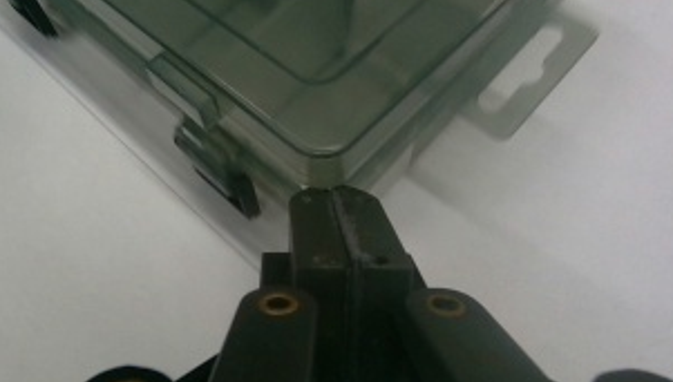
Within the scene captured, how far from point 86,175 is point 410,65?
0.12m

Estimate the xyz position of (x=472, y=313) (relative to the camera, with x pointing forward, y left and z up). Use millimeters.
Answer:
(72, -19, -18)

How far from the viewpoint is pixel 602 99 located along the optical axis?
0.546ft

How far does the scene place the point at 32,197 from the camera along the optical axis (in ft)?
0.53

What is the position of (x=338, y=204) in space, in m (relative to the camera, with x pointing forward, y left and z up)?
(0.096, 0.000, -0.003)

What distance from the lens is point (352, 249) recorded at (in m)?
0.08

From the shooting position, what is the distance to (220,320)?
14.3 cm

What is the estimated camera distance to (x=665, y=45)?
6.83 inches

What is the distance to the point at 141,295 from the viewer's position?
147 mm

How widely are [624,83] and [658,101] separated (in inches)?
0.43

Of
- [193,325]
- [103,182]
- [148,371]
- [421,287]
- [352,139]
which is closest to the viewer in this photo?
[148,371]

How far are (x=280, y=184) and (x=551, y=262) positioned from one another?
0.275 feet

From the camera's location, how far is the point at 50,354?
0.464 ft

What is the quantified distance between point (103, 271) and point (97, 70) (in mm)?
82

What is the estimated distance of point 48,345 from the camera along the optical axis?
0.468 feet

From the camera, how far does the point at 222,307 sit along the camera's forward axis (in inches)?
5.71

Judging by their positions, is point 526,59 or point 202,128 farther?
point 526,59

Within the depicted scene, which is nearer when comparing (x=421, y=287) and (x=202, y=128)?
(x=421, y=287)

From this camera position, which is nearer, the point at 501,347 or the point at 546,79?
the point at 501,347

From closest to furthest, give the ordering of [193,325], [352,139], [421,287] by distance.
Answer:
[421,287] → [352,139] → [193,325]

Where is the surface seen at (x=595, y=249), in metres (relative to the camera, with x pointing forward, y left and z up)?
(0.147, -0.074, -0.017)

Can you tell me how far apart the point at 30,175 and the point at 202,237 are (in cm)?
7.2
